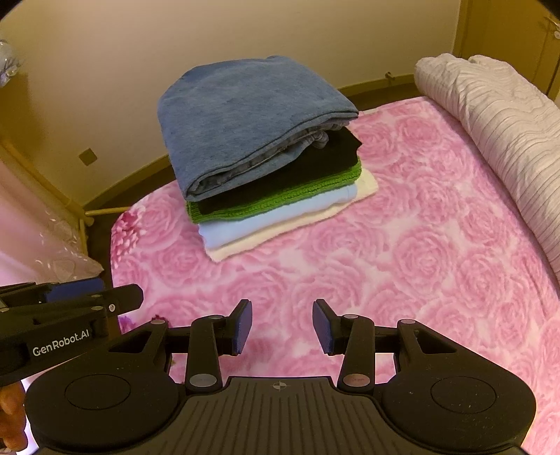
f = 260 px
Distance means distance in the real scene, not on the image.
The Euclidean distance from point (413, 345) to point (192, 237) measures 0.461 metres.
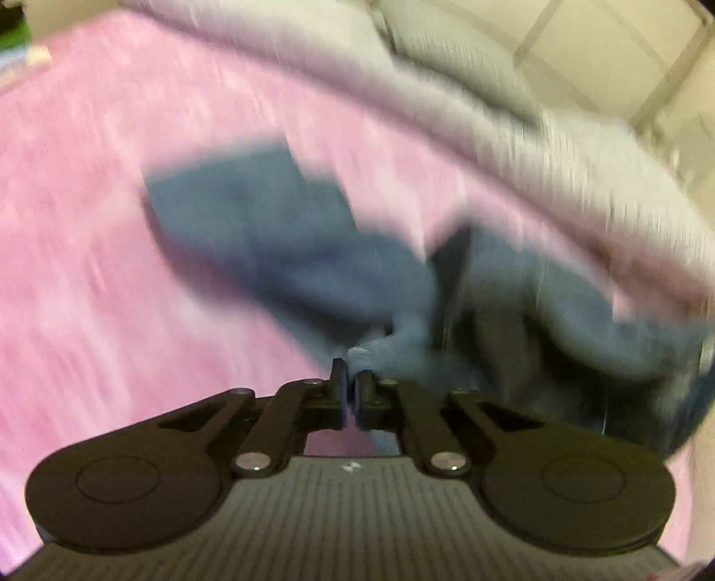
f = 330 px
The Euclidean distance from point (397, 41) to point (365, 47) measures 0.116 metres.
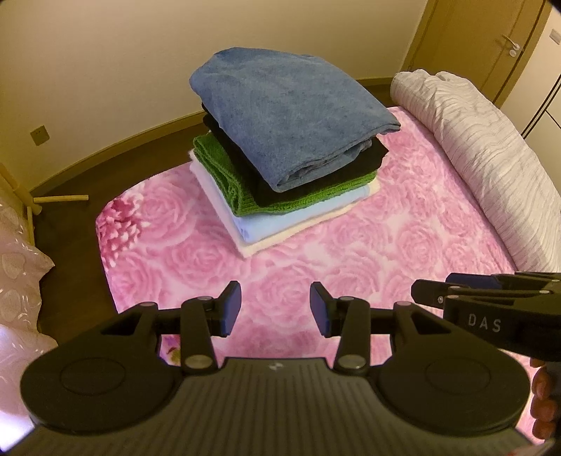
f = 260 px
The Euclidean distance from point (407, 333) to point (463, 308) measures 0.085 metres.
